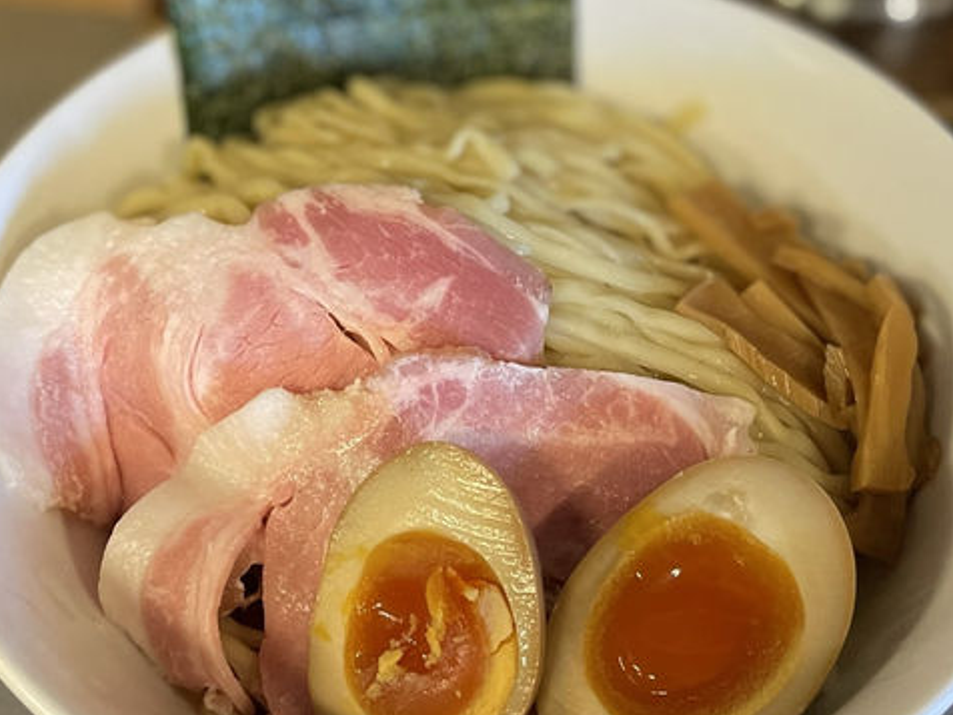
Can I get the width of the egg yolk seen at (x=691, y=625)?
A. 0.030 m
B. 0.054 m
A

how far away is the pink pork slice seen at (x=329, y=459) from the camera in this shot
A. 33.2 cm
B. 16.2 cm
A

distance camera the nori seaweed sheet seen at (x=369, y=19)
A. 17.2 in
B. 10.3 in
A

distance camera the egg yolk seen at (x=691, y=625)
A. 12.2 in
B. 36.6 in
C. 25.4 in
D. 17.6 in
A

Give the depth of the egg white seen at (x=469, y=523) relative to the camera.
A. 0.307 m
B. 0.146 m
A

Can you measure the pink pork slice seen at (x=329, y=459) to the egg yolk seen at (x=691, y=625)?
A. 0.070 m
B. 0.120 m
A

